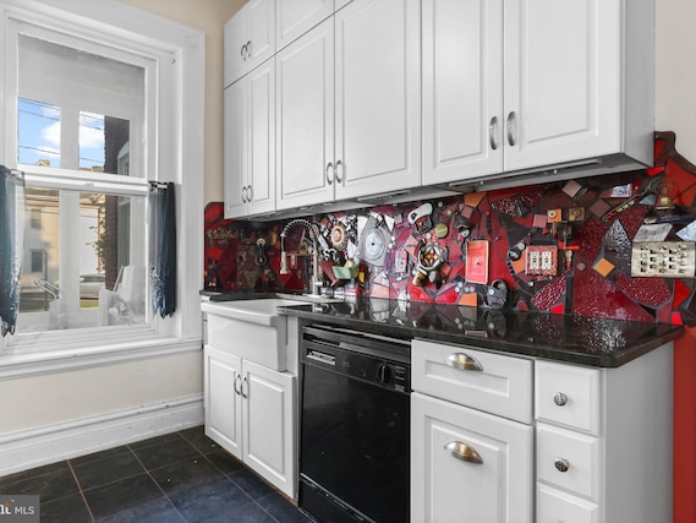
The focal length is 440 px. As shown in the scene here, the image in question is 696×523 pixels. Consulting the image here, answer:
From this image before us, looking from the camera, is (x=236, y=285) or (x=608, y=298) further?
(x=236, y=285)

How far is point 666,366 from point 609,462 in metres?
0.50

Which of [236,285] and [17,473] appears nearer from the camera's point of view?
[17,473]

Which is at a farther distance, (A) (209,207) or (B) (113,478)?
(A) (209,207)

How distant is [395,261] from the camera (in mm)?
2312

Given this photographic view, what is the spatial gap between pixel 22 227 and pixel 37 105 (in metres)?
0.71

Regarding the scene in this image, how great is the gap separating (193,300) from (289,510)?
1.51m

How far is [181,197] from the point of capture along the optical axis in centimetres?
287

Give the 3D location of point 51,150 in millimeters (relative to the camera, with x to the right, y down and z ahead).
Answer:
(-1711, -643, 2512)

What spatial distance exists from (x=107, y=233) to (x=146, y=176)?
0.44 metres

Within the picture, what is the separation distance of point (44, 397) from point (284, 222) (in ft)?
5.80

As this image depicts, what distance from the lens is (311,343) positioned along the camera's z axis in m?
1.81

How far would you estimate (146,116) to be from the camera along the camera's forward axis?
9.29ft

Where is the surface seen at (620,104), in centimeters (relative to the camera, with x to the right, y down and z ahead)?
(76, -44, 122)

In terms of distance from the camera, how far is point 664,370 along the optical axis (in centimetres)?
134

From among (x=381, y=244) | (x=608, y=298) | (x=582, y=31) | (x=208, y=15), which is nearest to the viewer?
(x=582, y=31)

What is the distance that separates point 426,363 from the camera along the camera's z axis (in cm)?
137

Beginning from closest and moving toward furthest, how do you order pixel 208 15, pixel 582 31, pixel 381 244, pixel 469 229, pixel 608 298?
pixel 582 31, pixel 608 298, pixel 469 229, pixel 381 244, pixel 208 15

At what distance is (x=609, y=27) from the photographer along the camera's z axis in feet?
4.01

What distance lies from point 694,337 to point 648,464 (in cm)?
42

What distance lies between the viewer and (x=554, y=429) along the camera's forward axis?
3.56ft

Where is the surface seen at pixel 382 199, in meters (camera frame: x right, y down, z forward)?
(0.17, -0.30, 2.13)

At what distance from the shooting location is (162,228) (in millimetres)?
2774
